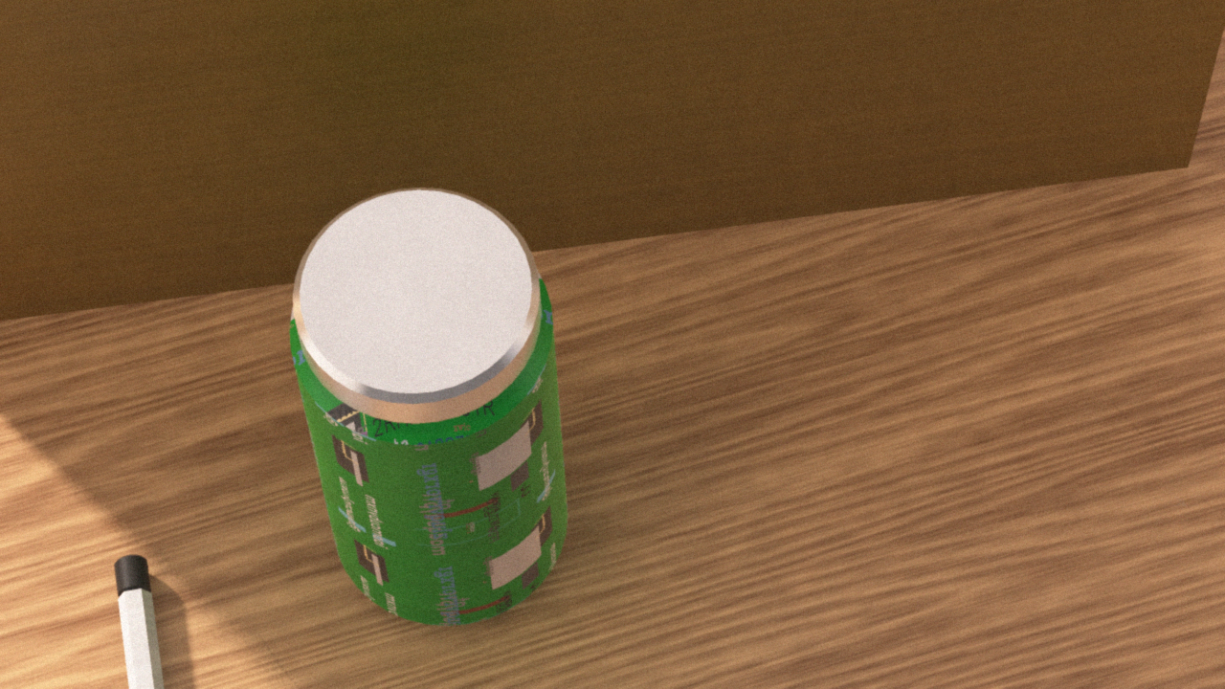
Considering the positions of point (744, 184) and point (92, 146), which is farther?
point (744, 184)

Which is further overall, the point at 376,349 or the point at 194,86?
the point at 194,86

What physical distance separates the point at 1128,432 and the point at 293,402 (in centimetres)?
25.2

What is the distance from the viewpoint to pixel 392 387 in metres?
0.837

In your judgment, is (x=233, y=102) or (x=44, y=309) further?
(x=44, y=309)

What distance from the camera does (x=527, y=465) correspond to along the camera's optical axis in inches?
35.07

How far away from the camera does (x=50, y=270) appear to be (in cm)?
99.1

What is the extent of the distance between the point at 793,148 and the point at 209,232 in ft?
0.581

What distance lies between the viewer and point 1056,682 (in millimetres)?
950

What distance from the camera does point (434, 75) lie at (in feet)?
3.038

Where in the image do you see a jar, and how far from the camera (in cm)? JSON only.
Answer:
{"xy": [433, 404], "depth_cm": 83.8}

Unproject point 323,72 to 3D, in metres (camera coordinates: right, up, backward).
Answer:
(-0.080, 0.076, -0.917)

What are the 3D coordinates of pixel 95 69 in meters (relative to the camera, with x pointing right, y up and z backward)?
(-0.142, 0.075, -0.901)

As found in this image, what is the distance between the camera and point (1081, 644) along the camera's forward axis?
0.956 m

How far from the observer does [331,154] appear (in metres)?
0.955

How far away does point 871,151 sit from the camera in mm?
996

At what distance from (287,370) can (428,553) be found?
0.377 feet

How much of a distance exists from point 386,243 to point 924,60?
187 mm
